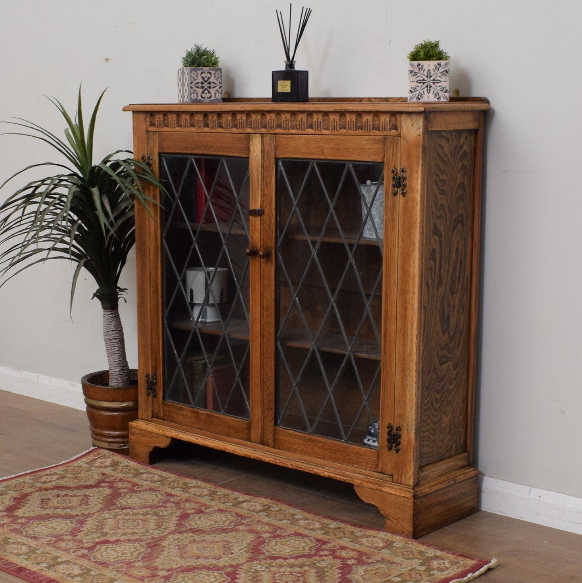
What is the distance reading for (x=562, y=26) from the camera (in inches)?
101

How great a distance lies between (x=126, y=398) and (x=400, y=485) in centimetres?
124

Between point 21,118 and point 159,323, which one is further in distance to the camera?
point 21,118

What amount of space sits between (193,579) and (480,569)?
0.79 meters

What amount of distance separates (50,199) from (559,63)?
90.5 inches

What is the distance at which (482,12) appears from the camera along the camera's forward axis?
8.95 feet

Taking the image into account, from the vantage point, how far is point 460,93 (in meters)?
2.80

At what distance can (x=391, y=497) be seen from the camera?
2.63m

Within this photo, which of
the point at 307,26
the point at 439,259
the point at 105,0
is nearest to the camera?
the point at 439,259

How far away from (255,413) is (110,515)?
58 cm

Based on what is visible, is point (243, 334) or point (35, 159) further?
point (35, 159)

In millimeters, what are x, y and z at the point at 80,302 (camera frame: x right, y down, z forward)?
(-999, 51, 4109)

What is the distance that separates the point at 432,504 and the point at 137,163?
155cm

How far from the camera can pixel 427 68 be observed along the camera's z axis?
2.64m

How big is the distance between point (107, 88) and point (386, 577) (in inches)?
94.8

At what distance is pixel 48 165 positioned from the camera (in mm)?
3885

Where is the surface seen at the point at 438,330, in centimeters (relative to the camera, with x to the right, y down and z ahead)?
(45, 12, 265)

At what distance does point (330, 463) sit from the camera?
278 cm

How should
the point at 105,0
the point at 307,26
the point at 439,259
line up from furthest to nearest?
1. the point at 105,0
2. the point at 307,26
3. the point at 439,259

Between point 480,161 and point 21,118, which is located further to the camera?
point 21,118

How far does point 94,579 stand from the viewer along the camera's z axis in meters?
2.32

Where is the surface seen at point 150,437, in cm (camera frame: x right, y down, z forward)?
(-53, 55, 327)

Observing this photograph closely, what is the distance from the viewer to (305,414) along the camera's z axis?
2.84 meters
